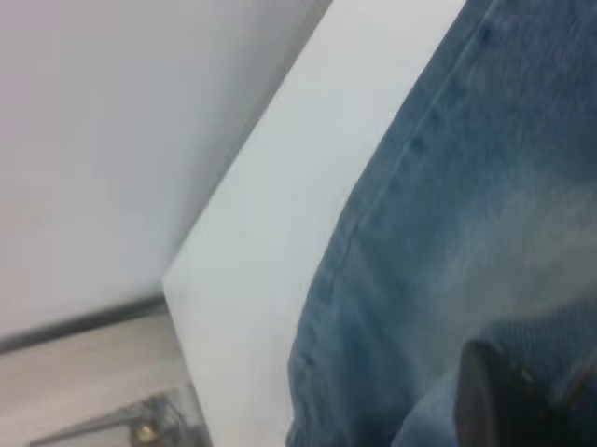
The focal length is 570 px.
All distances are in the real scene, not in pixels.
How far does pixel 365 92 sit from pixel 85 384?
2.432ft

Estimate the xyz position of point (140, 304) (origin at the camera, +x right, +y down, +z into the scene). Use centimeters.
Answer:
(-26.9, 13.5, 100.2)

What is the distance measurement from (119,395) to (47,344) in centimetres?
14.1

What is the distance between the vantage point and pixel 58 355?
89.6 cm

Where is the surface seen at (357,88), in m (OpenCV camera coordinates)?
(0.041, -0.090, 0.362)

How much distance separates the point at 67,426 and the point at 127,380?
10.9 cm

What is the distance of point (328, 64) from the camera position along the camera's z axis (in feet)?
1.269

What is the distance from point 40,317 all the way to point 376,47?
27.61 inches

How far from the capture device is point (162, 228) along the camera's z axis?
73.0 cm

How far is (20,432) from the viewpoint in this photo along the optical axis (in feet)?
2.769

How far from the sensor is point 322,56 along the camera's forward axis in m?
0.392

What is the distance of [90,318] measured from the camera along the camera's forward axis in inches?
37.62

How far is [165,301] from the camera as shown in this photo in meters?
1.041

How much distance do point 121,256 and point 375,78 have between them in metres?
0.516

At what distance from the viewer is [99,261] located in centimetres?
74.2

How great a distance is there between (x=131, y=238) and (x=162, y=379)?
0.353 metres

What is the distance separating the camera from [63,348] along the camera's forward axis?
0.903m

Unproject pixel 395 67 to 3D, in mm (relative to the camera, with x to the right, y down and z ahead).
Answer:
(58, -92, 325)
